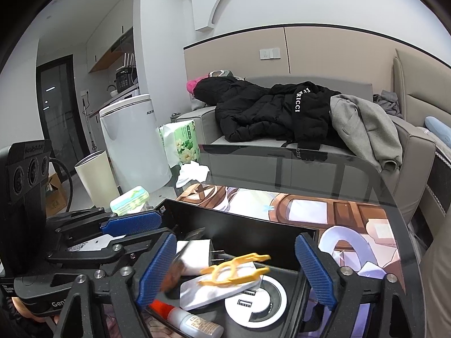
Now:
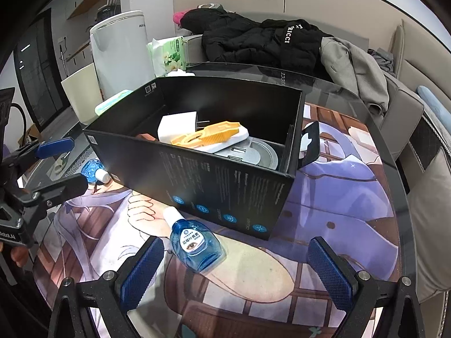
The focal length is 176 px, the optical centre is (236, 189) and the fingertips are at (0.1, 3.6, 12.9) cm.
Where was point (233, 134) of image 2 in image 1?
[244, 282]
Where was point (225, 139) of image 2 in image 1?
[237, 286]
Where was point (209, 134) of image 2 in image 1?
[223, 282]
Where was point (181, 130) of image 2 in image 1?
[196, 264]
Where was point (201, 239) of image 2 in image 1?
out of view
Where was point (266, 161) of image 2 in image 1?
[276, 300]
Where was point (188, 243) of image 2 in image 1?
out of view
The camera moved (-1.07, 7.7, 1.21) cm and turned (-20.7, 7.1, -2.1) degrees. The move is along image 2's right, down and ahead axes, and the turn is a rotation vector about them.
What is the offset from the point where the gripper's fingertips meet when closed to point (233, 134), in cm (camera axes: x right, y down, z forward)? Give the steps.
Same point in image 1: (244, 282)
Lens distortion: too large to triangulate
Depth by eye ≈ 15.5 cm
Right of the camera ≈ -0.3 cm
Down from the camera ≈ -5.0 cm
Offset = (right, down, depth) − fingertips = (-0.3, -5.0, 15.5) − (0.1, 3.6, 12.9) = (-0.4, -8.6, 2.6) cm
Between the fingers? no
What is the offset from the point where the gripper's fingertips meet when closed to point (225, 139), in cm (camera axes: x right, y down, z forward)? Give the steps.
Same point in image 1: (237, 286)
Lens distortion: too large to triangulate
Depth by eye ≈ 15.4 cm
Right of the camera = (x − centre x) × depth ÷ focal length = (225 − 236) × 15.4 ÷ 176 = -1.0 cm
Down from the camera = (y − centre y) × depth ÷ focal length = (139 − 189) × 15.4 ÷ 176 = -4.4 cm
Offset = (right, down, depth) − fingertips = (-1.0, -4.4, 15.4) − (0.1, 3.6, 12.9) = (-1.1, -8.0, 2.5) cm
Between the fingers? no
